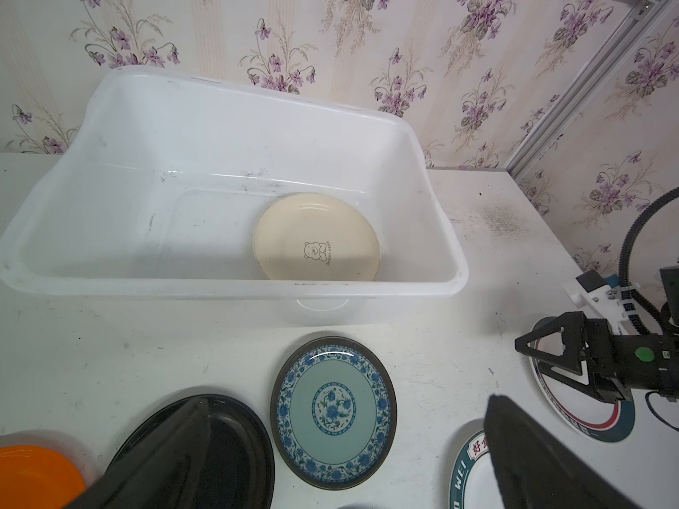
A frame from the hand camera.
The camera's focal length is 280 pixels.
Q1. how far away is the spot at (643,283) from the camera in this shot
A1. 575 mm.

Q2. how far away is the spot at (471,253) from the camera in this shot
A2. 552 mm.

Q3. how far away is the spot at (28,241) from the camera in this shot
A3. 233 mm.

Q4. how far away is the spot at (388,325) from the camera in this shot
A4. 425 mm.

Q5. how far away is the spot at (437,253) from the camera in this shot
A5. 358 mm.

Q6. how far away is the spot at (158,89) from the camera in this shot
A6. 390 mm.

